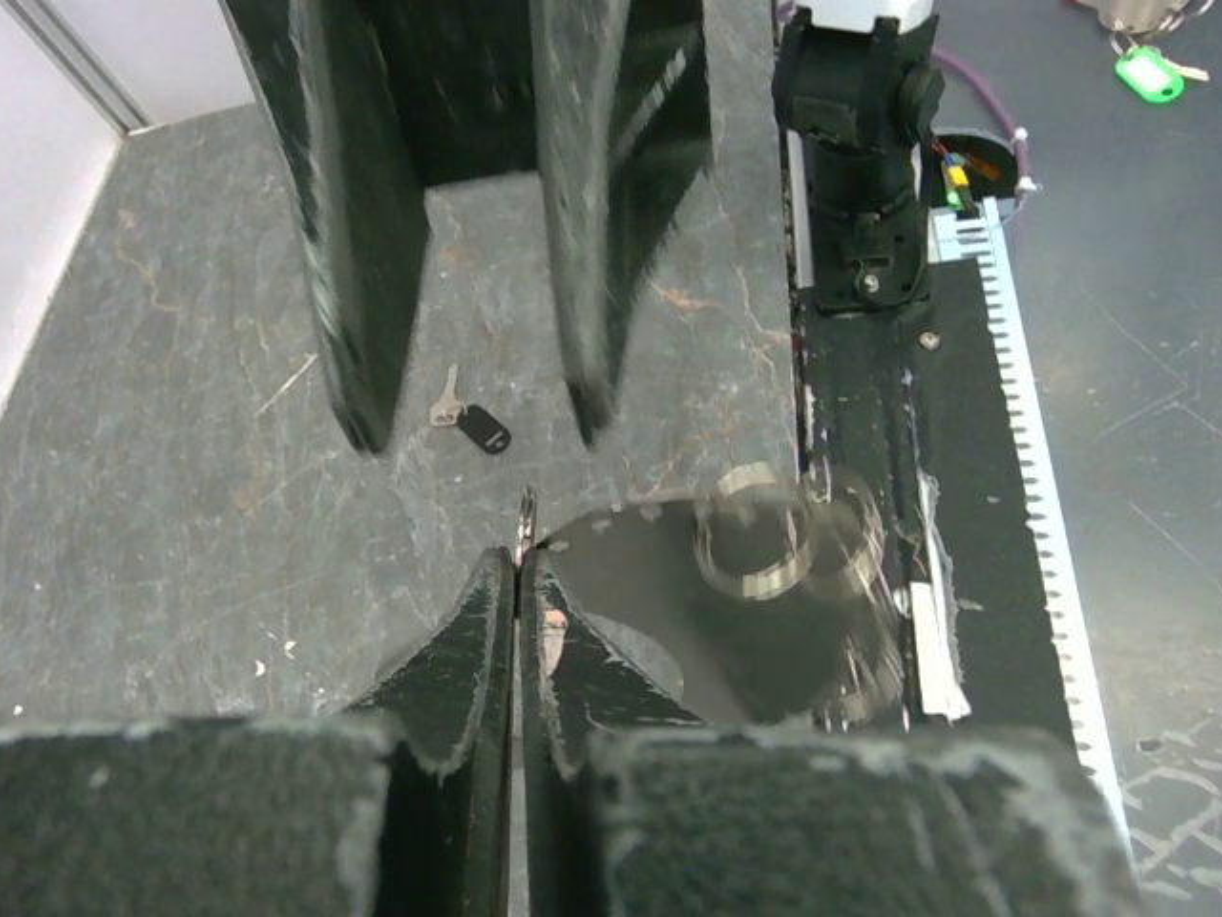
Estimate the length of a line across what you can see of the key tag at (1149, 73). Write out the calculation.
Actual size ≈ 4.7 cm
Opposite edges: (1125, 52), (1176, 98)
Size in pixels = √((1176 - 1125)² + (98 - 52)²) = 69 px
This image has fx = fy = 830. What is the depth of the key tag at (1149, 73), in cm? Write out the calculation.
Depth = focal length × actual size / size in pixels = 830 × 4.7 / 69 = 56.5 cm
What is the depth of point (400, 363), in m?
0.139
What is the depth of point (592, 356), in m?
0.113
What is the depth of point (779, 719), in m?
0.430
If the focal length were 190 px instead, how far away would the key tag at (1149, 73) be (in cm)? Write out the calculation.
Depth = focal length × actual size / size in pixels = 190 × 4.7 / 69 = 12.9 cm
